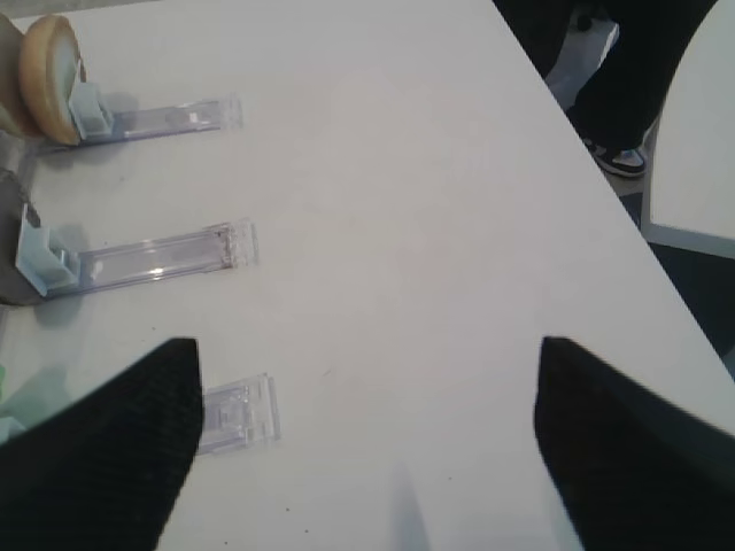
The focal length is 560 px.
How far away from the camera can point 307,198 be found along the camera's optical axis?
15.45 inches

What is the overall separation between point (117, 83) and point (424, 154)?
25.9 cm

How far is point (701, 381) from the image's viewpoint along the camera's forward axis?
316 mm

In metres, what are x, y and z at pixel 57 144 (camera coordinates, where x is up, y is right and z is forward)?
(0.083, -0.227, 0.411)

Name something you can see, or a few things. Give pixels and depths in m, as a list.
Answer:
- bun [49, 63]: 0.345 m

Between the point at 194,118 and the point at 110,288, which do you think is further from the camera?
the point at 194,118

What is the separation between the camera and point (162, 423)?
0.327ft

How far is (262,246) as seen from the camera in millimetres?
365

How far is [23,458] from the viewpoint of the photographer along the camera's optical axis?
2.83 inches

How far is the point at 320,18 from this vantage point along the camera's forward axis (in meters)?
0.524

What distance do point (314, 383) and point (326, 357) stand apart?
0.057 ft

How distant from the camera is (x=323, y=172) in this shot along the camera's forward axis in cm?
40.8

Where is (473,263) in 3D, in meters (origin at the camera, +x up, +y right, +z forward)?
(-0.003, 0.066, 0.361)

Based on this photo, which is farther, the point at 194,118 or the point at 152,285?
the point at 194,118

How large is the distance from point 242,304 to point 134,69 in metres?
0.260

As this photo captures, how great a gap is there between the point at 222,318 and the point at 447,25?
352 millimetres

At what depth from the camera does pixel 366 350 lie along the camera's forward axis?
1.056ft

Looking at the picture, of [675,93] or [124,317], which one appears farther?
[675,93]
